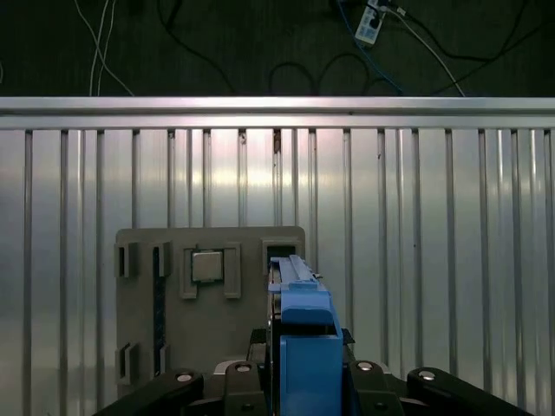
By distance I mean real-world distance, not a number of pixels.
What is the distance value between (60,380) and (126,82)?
1111mm

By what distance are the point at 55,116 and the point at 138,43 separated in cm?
101.3

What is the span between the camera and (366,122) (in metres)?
0.396

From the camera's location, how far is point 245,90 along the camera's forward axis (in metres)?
1.234

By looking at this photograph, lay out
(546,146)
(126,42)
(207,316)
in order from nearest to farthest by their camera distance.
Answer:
(207,316) < (546,146) < (126,42)

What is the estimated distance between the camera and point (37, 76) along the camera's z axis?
1227 mm

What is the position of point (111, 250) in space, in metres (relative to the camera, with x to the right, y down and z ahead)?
(-0.184, 0.044, 0.384)

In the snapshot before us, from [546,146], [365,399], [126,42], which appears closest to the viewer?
[365,399]

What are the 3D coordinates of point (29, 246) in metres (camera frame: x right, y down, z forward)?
(-0.278, 0.039, 0.384)

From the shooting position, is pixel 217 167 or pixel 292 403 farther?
pixel 217 167

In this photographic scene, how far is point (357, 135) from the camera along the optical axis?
1.302 ft

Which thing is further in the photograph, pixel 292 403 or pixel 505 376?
pixel 505 376

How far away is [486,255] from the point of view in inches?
15.71

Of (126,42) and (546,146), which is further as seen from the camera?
(126,42)

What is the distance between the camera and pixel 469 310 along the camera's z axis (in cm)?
39.5

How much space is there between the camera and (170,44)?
4.041 feet

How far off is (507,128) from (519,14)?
128.2 cm

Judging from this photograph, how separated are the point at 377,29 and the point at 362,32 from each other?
5.8 centimetres

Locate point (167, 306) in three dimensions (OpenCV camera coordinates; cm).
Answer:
(-11.8, 10.3, 37.5)

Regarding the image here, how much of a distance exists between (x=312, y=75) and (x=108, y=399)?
1162 mm

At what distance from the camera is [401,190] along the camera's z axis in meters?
0.398

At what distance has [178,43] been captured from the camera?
1.232 metres

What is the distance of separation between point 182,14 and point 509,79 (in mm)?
1240
